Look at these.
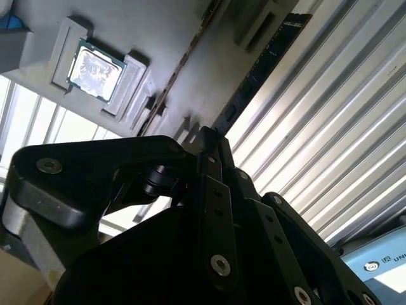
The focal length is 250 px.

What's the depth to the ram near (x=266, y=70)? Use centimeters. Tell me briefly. Estimated at 13.4 centimeters.
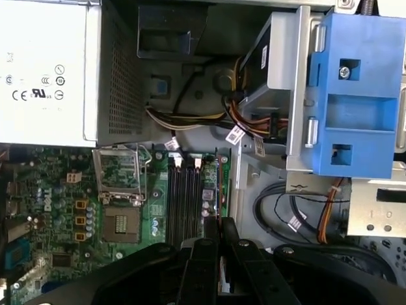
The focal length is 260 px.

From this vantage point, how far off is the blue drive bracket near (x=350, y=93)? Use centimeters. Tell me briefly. Somewhere near 13.1 centimeters.
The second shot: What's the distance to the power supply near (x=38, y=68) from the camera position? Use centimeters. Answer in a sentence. Its depth is about 13.8 centimeters.
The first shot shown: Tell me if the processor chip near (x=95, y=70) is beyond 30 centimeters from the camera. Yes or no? No.
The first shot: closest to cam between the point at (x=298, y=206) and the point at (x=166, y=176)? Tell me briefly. The point at (x=166, y=176), by the look of it.
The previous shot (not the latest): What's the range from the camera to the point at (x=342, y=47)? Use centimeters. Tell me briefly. Somewhere near 20.4 centimeters.
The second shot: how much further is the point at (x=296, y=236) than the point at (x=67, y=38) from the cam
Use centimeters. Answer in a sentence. That's about 16.2 centimeters.
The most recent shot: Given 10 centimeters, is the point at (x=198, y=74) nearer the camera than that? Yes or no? No.
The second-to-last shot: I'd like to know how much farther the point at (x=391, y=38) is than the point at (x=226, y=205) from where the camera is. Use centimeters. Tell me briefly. Looks like 11.4 centimeters.
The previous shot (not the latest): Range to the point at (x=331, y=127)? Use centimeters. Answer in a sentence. Its depth is about 24.0 centimeters.
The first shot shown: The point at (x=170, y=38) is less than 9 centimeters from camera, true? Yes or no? No.
